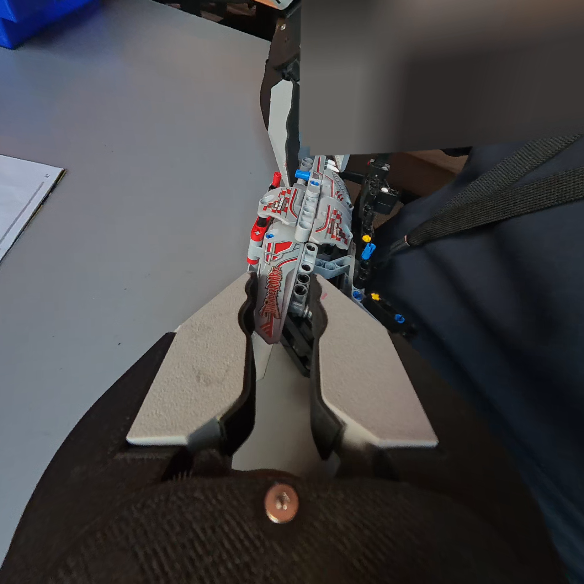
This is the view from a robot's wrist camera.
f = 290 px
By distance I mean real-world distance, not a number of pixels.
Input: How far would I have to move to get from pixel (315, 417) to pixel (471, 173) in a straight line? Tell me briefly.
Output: Roughly 23.0 cm.
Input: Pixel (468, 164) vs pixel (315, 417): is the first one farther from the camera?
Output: yes
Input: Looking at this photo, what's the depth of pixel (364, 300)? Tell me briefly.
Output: 14.8 cm.
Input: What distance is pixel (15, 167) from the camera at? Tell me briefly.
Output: Depth: 19.8 cm.
